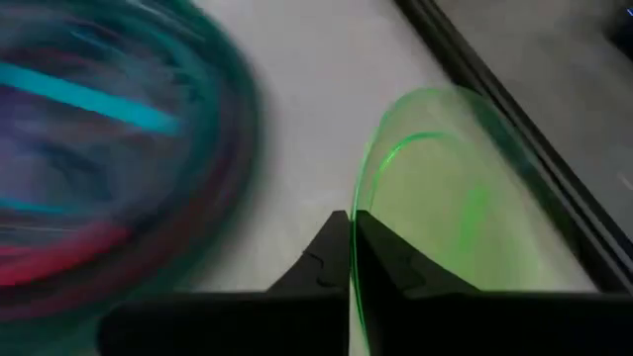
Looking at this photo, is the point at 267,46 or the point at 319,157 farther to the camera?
the point at 267,46

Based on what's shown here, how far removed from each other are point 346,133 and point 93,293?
17.8cm

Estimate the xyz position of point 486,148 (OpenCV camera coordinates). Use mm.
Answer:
(137, -23, 258)

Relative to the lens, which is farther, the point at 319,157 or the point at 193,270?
the point at 319,157

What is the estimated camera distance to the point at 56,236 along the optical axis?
0.155 m

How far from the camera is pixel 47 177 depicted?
0.544 feet

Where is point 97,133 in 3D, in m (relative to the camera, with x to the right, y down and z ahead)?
(-0.121, -0.024, 0.176)

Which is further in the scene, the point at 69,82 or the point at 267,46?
the point at 267,46

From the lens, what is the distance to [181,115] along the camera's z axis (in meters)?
0.185

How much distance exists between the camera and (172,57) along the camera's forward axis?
20.0cm

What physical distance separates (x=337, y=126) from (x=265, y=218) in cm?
8.9

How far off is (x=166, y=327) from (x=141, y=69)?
20.0 cm

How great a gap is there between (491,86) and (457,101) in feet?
0.121

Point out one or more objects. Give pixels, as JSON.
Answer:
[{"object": "small translucent green plate", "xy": [465, 178]}]

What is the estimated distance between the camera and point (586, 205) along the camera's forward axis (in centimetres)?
24.5

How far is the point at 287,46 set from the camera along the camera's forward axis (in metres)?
0.266

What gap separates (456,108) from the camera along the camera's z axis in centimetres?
27.4

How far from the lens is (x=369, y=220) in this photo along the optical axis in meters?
0.095
